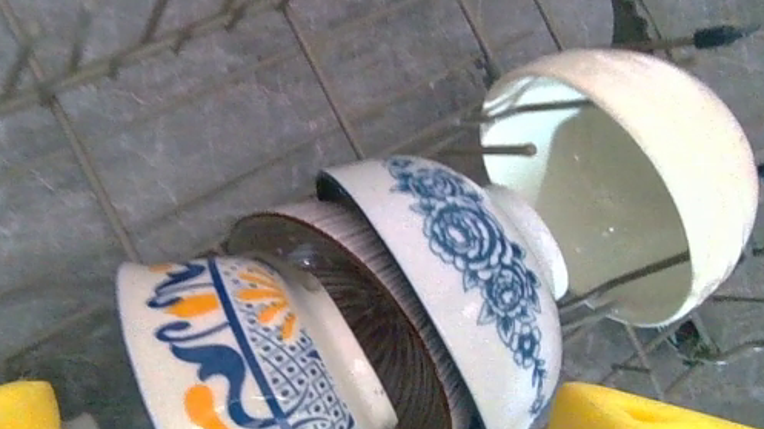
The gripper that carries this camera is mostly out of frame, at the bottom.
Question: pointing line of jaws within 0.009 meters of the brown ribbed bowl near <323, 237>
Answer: Nope.

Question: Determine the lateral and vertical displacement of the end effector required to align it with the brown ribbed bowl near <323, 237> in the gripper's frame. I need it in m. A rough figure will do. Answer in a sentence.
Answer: You'd move 0.01 meters right and 0.02 meters down.

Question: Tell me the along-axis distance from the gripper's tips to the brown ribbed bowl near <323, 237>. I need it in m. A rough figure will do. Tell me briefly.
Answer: Roughly 0.09 meters ahead of the tips.

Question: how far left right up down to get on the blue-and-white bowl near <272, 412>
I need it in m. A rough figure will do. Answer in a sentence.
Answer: That's 0.01 meters left and 0.04 meters down.

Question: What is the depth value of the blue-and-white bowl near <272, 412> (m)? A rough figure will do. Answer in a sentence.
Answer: It's about 0.14 meters away.

